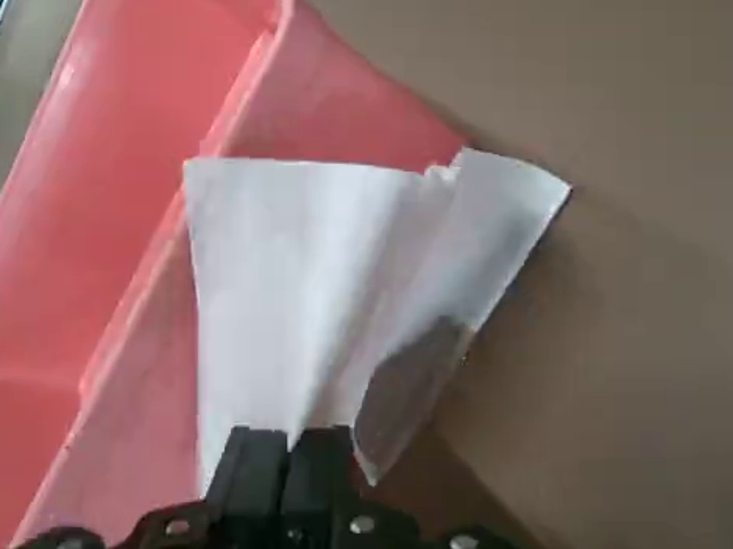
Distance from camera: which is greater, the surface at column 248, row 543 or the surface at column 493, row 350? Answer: the surface at column 493, row 350
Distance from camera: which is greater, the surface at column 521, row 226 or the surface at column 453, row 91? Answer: the surface at column 453, row 91
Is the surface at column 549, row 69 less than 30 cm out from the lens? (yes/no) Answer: yes
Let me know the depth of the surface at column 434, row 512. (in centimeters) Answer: 20.7 cm
